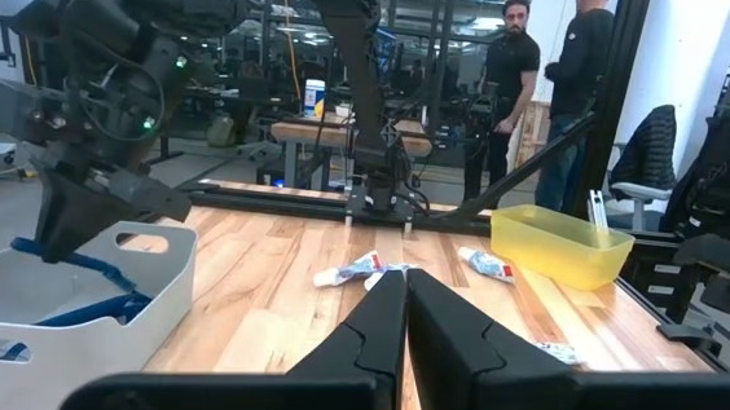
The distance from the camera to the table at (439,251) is 0.689m.
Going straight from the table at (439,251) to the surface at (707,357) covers 0.361m.
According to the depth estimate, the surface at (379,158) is 0.714m from the camera.
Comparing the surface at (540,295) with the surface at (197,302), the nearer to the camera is the surface at (197,302).
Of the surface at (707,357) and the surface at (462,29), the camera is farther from the surface at (462,29).
